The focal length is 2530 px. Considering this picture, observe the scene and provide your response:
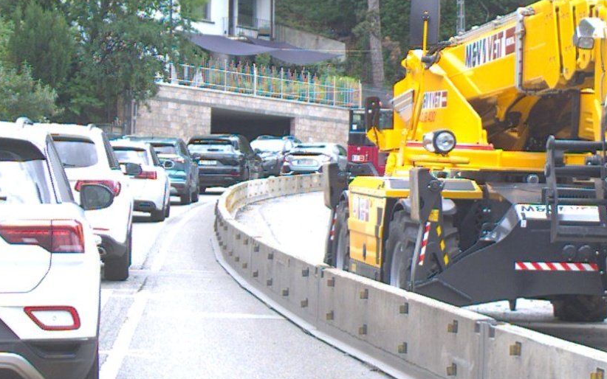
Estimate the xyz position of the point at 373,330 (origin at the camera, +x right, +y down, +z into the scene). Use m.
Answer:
(0.50, 1.01, 18.19)

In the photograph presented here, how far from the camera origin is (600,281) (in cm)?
1828

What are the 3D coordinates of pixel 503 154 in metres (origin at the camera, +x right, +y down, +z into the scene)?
(1.54, -0.27, 19.56)

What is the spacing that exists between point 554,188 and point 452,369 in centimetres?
450

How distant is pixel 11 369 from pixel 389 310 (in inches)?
255

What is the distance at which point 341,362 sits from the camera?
1705cm

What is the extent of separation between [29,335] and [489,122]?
9916 millimetres

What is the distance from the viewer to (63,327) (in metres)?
11.3

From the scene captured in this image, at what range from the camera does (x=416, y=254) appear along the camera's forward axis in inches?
761

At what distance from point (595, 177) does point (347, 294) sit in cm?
311

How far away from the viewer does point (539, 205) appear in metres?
18.6

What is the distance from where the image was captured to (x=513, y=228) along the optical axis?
1840cm

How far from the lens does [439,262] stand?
58.8 ft

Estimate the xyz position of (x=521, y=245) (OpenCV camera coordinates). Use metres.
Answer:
(1.58, 0.41, 18.39)

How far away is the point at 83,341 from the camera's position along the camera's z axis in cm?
1141

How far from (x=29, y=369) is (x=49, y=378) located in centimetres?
13

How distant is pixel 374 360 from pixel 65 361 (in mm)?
6126

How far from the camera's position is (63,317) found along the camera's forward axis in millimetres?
11433
